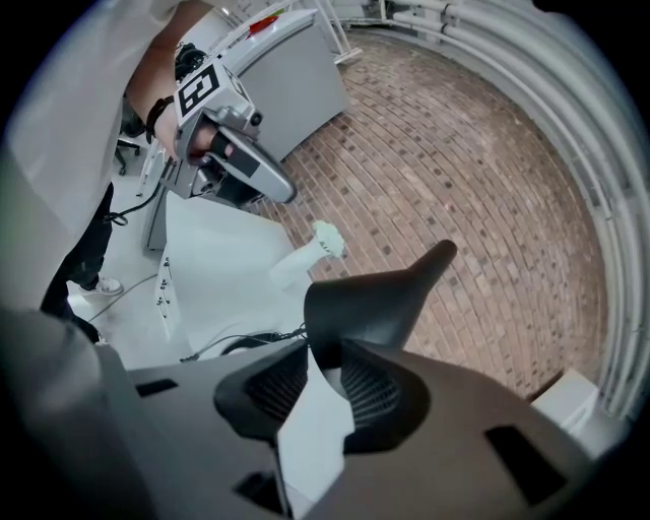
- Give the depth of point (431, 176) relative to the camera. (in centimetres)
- 57.1 cm
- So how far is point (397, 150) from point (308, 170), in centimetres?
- 49.6 cm
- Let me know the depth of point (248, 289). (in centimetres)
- 45.5 cm
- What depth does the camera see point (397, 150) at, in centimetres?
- 62.2 cm
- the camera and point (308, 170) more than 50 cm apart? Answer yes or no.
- yes
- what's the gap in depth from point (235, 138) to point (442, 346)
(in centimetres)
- 45.3 cm
